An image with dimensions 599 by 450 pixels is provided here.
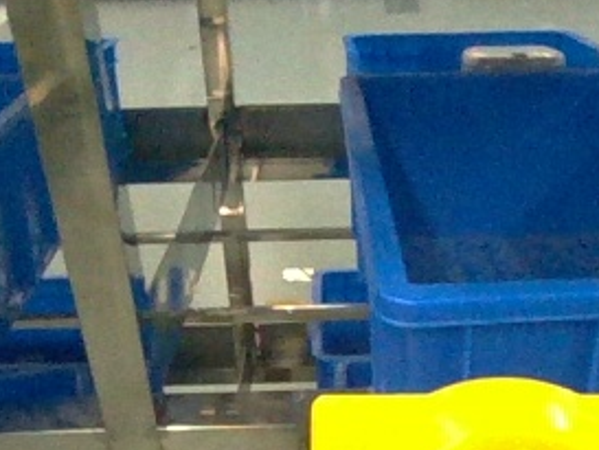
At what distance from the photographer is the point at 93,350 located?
1.960 feet

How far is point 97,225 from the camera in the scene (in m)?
0.545

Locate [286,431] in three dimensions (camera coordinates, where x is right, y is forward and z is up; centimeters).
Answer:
(-0.9, 63.2, -14.9)

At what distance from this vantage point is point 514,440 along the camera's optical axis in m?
0.067

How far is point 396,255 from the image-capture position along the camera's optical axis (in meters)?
0.468

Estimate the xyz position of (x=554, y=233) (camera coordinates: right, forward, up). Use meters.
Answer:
(0.265, 0.909, -0.009)

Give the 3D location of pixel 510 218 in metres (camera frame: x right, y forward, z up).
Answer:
(0.217, 0.905, 0.007)

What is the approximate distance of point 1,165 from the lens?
740 millimetres

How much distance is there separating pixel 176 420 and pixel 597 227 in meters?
0.498

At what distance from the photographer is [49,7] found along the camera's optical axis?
483 mm

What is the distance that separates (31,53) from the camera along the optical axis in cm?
49.5

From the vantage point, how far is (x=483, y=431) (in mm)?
67

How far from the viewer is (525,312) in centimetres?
42.0
